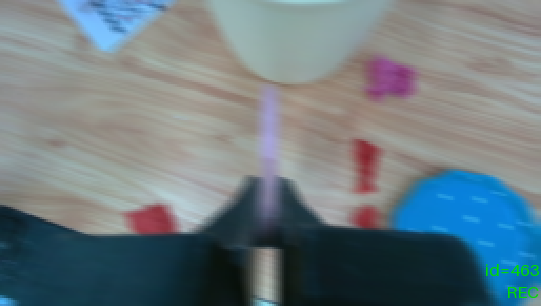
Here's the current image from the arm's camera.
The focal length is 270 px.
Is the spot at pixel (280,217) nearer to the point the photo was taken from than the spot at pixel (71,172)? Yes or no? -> yes
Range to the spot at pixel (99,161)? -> approx. 41.7cm
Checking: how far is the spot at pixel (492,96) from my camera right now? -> approx. 39.9cm
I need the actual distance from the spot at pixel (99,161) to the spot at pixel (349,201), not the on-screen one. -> approx. 38.0cm
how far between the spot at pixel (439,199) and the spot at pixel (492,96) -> approx. 17.6cm
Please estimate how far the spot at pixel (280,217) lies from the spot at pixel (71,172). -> approx. 44.9cm
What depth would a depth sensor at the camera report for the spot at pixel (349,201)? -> approx. 39.5cm
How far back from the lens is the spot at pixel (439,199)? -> approx. 37.9cm
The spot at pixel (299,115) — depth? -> approx. 41.0cm
